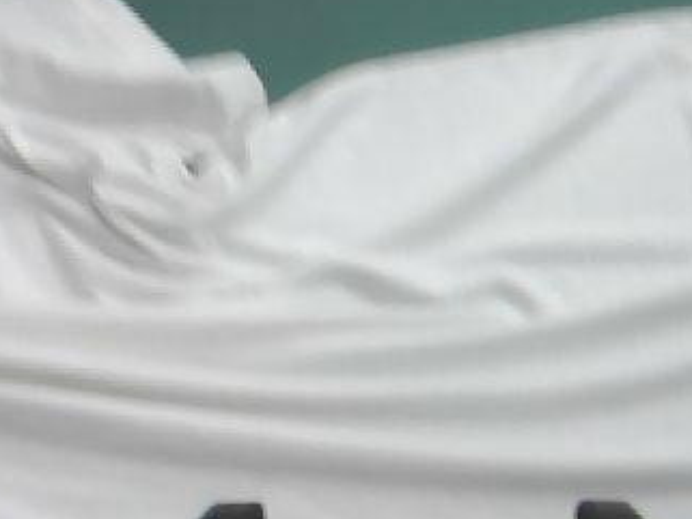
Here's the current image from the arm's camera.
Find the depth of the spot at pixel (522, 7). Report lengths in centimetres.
59.1cm.
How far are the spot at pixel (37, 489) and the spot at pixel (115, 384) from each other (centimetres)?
They're about 5.3cm apart.
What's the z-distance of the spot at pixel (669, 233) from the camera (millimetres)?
The depth is 516mm.
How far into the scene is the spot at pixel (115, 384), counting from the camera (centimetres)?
It's roughly 46.0cm from the lens.
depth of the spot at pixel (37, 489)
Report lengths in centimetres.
Roughly 43.3cm from the viewpoint.
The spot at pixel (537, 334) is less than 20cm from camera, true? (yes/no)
no
